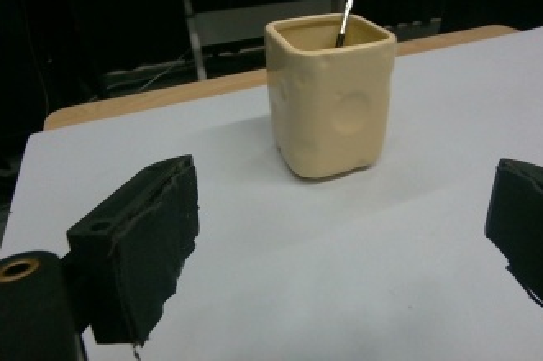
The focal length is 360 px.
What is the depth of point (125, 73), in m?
2.072
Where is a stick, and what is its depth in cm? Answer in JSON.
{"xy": [343, 17], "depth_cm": 29.6}
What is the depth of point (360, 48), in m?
0.236
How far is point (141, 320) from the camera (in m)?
0.069
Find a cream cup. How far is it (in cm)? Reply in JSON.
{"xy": [332, 92], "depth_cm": 24.7}
